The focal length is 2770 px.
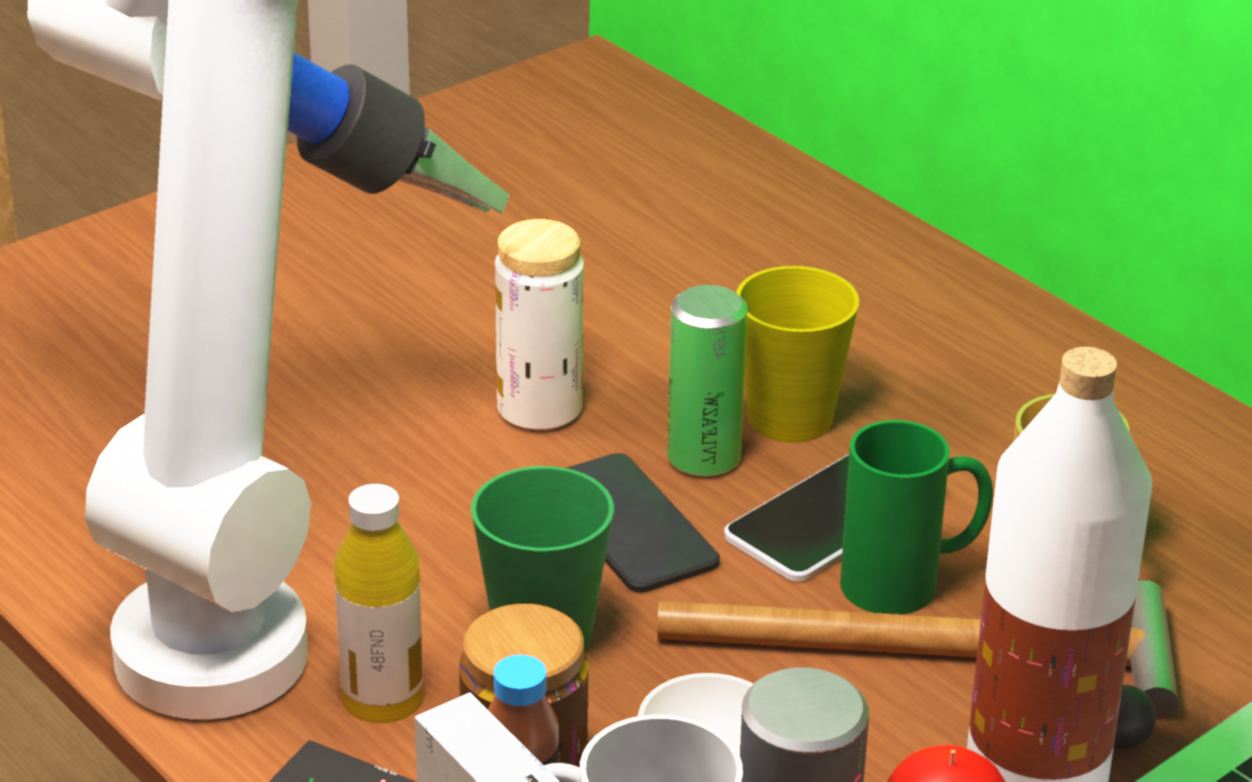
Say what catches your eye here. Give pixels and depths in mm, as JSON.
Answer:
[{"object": "bottle", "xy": [1061, 585], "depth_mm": 1577}]

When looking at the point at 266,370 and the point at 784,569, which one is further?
the point at 784,569

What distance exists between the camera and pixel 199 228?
63.62 inches

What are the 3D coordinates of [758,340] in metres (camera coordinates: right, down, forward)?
(0.094, -0.036, 1.965)

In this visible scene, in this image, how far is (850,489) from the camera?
1.821 meters

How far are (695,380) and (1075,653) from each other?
418mm

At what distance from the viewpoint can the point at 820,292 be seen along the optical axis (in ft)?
6.624

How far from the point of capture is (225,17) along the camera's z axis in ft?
5.120

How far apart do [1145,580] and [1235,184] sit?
1.017 ft

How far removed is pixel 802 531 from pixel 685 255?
38.6cm

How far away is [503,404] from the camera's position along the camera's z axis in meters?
2.020

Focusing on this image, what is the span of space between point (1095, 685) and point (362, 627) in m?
0.447

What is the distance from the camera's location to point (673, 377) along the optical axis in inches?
76.49

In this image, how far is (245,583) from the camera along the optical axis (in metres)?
1.712

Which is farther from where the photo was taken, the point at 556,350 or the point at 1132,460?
the point at 556,350

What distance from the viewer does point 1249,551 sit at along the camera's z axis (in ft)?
6.281

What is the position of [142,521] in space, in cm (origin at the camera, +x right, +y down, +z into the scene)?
(-29.6, 8.0, 169.7)

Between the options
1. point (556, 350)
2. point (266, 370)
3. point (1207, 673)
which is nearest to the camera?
point (266, 370)
